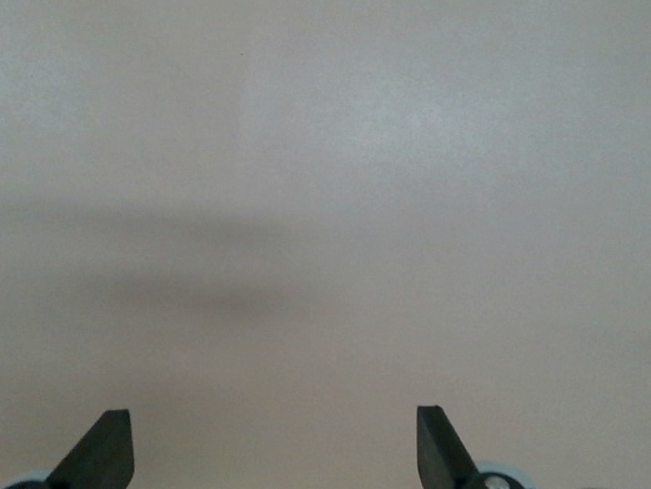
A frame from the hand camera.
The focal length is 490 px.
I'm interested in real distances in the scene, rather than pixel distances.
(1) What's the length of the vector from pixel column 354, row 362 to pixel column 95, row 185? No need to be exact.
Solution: Approximately 15 in
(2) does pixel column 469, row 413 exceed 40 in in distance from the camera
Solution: No
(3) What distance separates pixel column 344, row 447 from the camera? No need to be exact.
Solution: Approximately 25 in
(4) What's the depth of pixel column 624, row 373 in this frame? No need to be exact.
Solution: Approximately 24 in
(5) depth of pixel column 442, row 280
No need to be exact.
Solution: Approximately 23 in
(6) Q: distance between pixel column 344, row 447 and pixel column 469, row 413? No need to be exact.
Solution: Approximately 6 in
